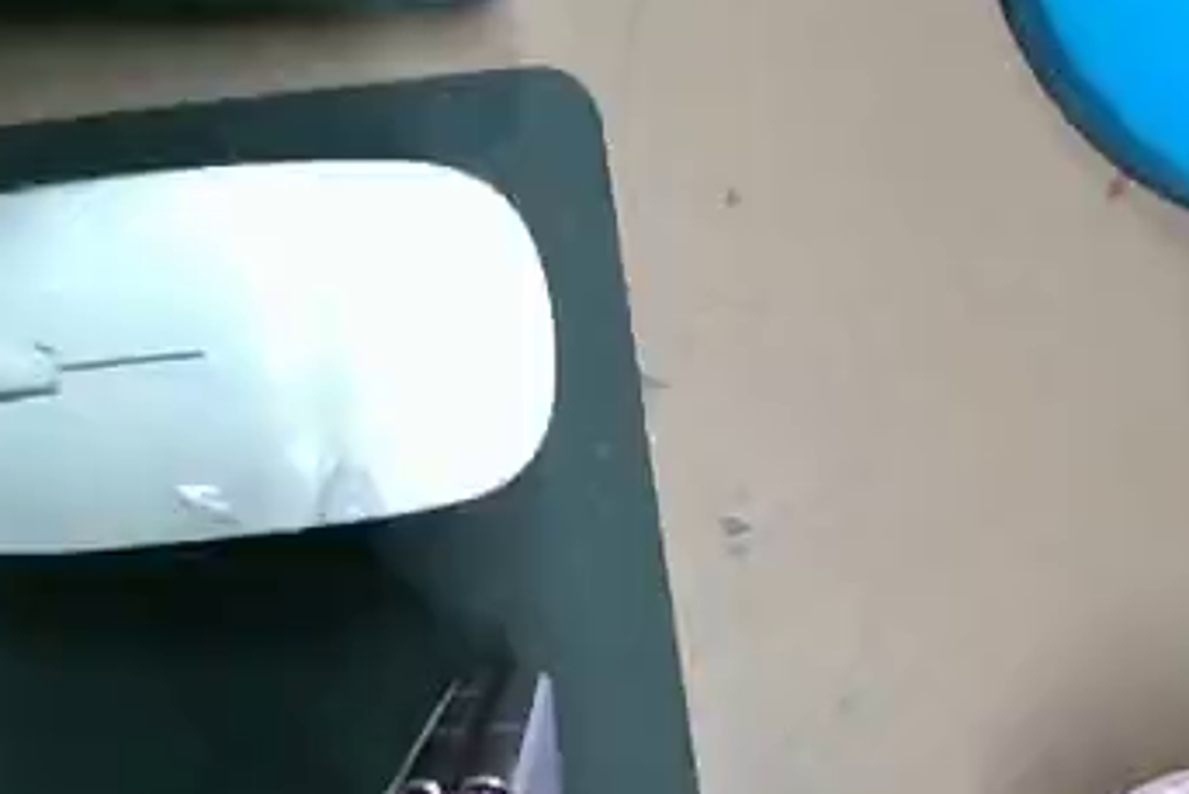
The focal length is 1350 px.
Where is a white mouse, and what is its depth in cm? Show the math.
Position in the image: (181, 358)
Edge pixels: (180, 171), (219, 540)
Apparent size = sqrt((219 - 180)**2 + (540 - 171)**2) = 371 px
Physical size ~ 5.7 cm
Depth = focal length * physical size / apparent size = 1350 * 5.7 / 371 = 20.7 cm
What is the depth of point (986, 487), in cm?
26.1
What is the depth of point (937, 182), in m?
0.254
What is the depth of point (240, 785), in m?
0.239
